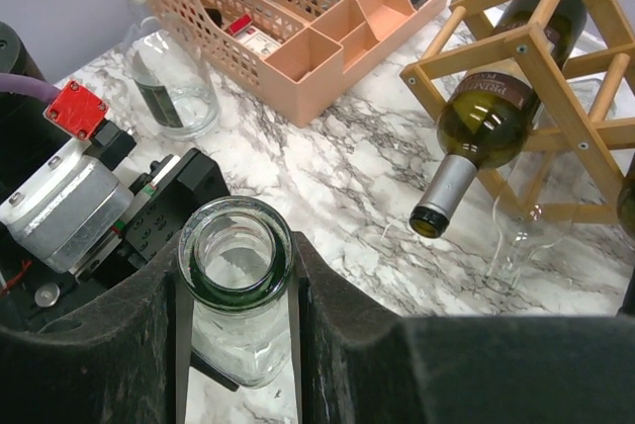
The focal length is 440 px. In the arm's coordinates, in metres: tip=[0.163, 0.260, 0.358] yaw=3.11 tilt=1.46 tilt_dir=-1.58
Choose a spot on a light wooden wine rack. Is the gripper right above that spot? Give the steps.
Light wooden wine rack: at (586, 135)
Where the gripper would land: (244, 239)
Gap right in the image ≈ 0.245 m
Gap up in the image ≈ 0.158 m
Image right, in the arm's axes = (cos(yaw), sin(yaw)) = (cos(3.11), sin(3.11)) = (-1.000, 0.032)
Image up, in the arm's axes = (-sin(yaw), cos(yaw)) = (-0.032, -1.000)
Move = gap right * image right + gap up * image up = 0.245 * (-1.000, 0.032) + 0.158 * (-0.032, -1.000) = (-0.250, -0.150) m
New position = tip + move = (0.163, 0.260) + (-0.250, -0.150) = (-0.087, 0.110) m
Length of the move = sqrt((-0.250)^2 + (-0.150)^2) = 0.292 m
Lined up (within 0.02 m)? 0.292 >= 0.02, so no
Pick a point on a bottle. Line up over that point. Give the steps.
Bottle: at (494, 102)
Where the gripper would land: (244, 239)
Gap right in the image ≈ 0.177 m
Gap up in the image ≈ 0.186 m
Image right, in the arm's axes = (cos(yaw), sin(yaw)) = (cos(3.11), sin(3.11)) = (-1.000, 0.032)
Image up, in the arm's axes = (-sin(yaw), cos(yaw)) = (-0.032, -1.000)
Move = gap right * image right + gap up * image up = 0.177 * (-1.000, 0.032) + 0.186 * (-0.032, -1.000) = (-0.183, -0.180) m
New position = tip + move = (0.163, 0.260) + (-0.183, -0.180) = (-0.020, 0.080) m
Length of the move = sqrt((-0.183)^2 + (-0.180)^2) = 0.257 m
Already lined up (within 0.02 m)? 0.257 >= 0.02, so no
